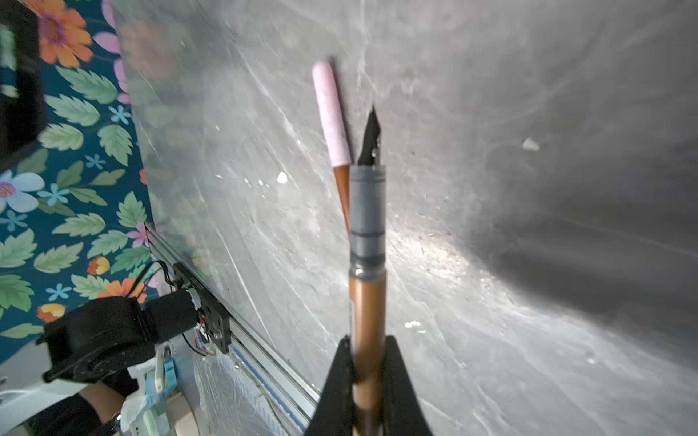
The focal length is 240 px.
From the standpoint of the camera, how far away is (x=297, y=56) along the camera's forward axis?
6.73 inches

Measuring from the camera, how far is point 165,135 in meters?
0.378

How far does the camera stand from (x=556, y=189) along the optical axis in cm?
9.8

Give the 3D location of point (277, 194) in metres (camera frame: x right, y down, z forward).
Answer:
(-0.078, -0.014, 0.219)

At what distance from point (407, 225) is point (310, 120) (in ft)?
0.327

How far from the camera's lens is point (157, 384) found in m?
0.640

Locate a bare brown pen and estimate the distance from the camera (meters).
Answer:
[368, 302], 0.070 meters

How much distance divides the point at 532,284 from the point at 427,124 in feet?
0.279

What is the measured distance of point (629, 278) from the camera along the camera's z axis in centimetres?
8.9

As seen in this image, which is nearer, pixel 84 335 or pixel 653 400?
pixel 653 400

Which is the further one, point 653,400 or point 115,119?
point 115,119

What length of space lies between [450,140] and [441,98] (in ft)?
0.062

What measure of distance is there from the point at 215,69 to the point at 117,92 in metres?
0.460

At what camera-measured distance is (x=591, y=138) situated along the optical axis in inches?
3.49

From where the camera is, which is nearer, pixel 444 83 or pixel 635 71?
pixel 635 71

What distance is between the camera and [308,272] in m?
0.213

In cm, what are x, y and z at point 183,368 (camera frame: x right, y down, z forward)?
(-45.5, 37.1, 61.0)

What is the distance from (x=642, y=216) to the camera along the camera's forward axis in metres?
0.085
